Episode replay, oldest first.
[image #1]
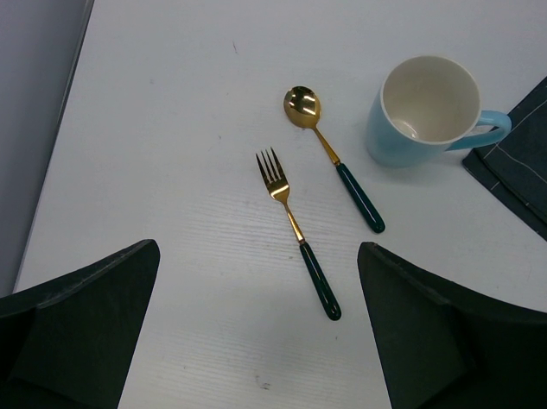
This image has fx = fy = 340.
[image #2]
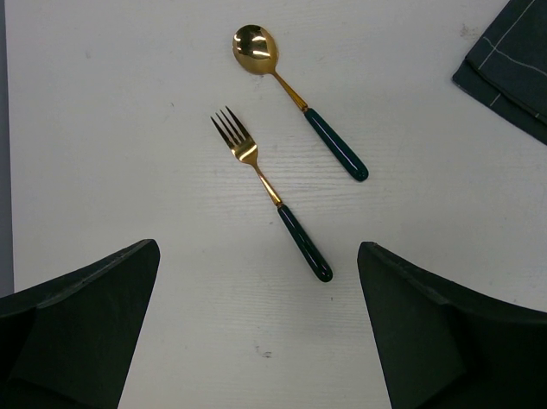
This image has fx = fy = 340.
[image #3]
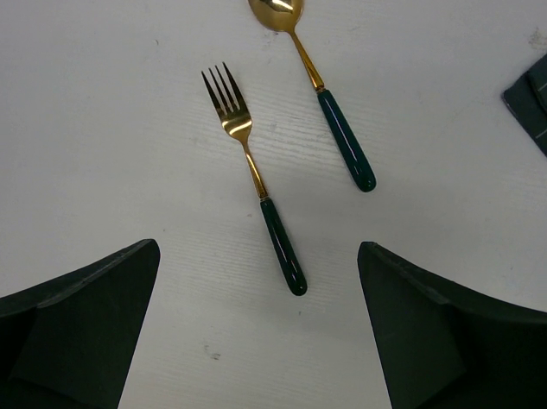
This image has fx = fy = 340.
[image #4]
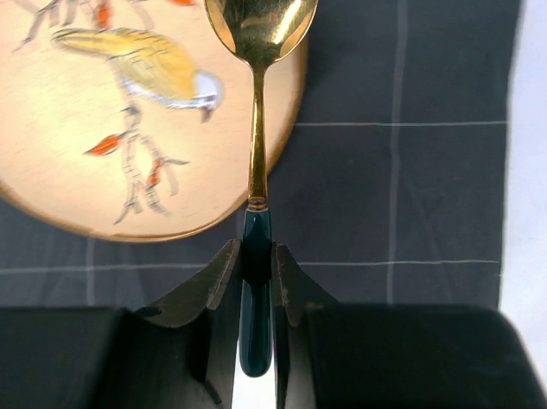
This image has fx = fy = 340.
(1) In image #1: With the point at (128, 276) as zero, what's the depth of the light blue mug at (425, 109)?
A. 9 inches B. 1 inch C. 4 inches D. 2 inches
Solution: A.
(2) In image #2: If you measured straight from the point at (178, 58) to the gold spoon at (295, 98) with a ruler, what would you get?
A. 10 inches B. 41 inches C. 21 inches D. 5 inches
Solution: D.
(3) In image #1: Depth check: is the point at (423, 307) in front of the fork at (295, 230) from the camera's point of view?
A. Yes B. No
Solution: A.
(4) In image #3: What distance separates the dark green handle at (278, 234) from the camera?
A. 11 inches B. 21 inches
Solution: A.
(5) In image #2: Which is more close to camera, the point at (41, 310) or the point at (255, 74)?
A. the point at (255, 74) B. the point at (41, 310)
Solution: B.
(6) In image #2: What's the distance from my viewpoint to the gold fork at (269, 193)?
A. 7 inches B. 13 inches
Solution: B.
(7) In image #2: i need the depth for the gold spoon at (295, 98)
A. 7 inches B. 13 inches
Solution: B.
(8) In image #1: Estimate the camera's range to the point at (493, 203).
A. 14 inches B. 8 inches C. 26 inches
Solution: A.
